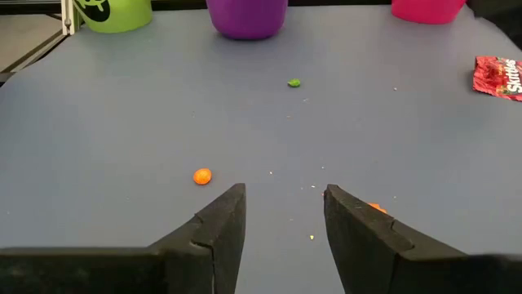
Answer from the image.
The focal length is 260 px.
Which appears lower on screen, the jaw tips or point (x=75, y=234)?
Point (x=75, y=234)
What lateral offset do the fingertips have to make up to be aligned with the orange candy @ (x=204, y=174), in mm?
57 left
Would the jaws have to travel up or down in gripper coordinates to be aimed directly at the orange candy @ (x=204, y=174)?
down
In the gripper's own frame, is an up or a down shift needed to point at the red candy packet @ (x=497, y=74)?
up
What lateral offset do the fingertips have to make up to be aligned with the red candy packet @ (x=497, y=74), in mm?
268 right
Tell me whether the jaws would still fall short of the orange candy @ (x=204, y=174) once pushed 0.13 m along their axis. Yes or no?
No
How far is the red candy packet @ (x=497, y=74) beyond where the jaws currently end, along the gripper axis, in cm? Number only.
22.6
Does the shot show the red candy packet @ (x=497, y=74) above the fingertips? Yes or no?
Yes
